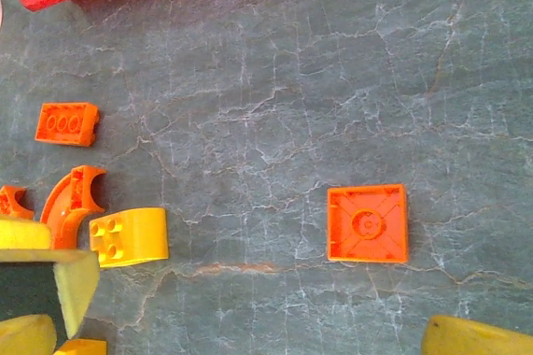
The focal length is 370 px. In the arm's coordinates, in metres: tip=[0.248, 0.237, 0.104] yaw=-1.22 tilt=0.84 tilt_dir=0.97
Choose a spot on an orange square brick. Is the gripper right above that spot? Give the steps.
Orange square brick: pixel (366, 221)
Going straight down, the gripper lands at: (346, 304)
Error right in the image ≈ 0.014 m
Error up in the image ≈ 0.036 m
Image right, in the arm's axes = (cos(yaw), sin(yaw)) = (cos(-1.22), sin(-1.22)) = (0.344, -0.939)
Image up, in the arm's axes = (-sin(yaw), cos(yaw)) = (0.939, 0.344)
Move = error right × image right + error up × image up = 0.014 × (0.344, -0.939) + 0.036 × (0.939, 0.344) = (0.039, -0.001) m
Goal = tip + move = (0.248, 0.237) + (0.039, -0.001) = (0.287, 0.236) m
Distance to move = √(0.039² + (-0.001)²) = 0.039 m
Lined up (within 0.02 m)? 0.039 ≥ 0.02, so no
